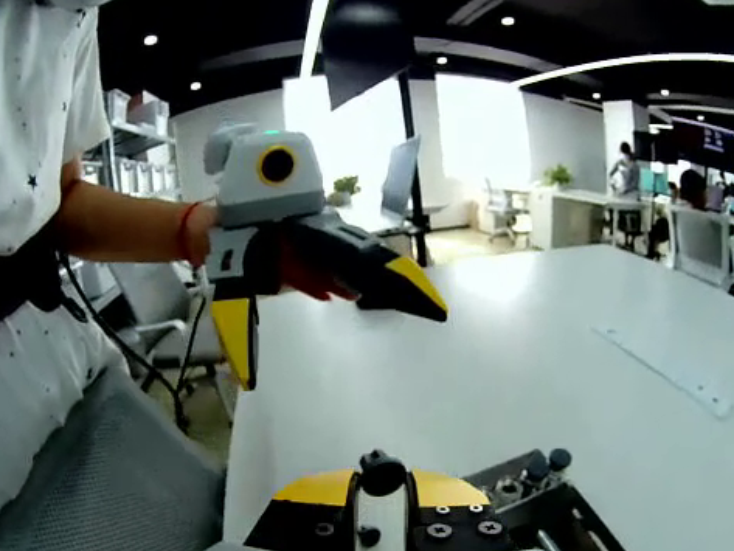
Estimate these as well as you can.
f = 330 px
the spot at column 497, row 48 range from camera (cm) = 333
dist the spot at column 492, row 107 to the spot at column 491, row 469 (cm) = 551
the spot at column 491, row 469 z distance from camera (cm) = 21
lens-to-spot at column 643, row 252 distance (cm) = 316
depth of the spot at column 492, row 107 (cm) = 452
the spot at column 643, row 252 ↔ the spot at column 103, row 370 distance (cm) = 483
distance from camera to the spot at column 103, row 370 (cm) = 22
